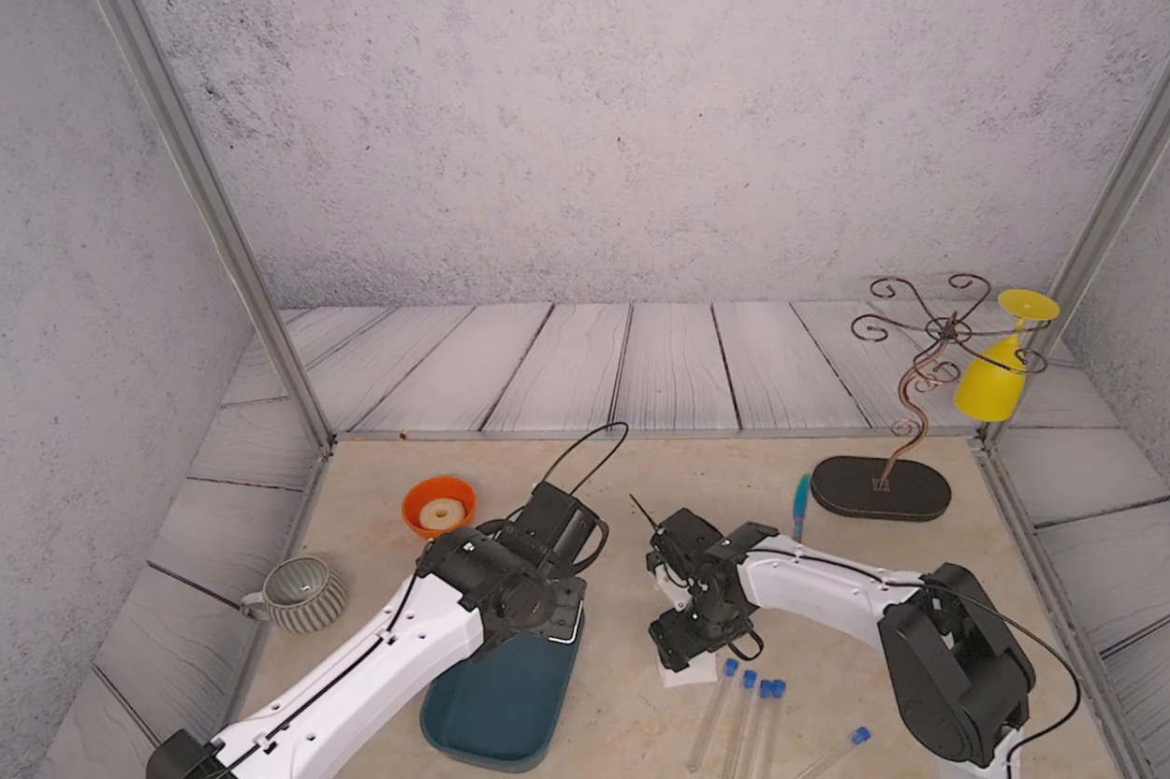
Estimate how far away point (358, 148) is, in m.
0.904
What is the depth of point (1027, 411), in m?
1.187
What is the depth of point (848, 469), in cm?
116.6
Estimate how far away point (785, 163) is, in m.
0.920
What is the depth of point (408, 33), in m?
0.808
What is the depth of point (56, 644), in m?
0.680
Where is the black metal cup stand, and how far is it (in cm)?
(945, 338), 91.9 cm
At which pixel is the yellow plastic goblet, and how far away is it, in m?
(989, 387), 0.988 m
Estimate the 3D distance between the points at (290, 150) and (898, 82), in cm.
75.8
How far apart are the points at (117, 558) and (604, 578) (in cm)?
60.0
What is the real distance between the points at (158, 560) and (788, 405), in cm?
95.3
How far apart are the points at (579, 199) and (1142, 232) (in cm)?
73.6
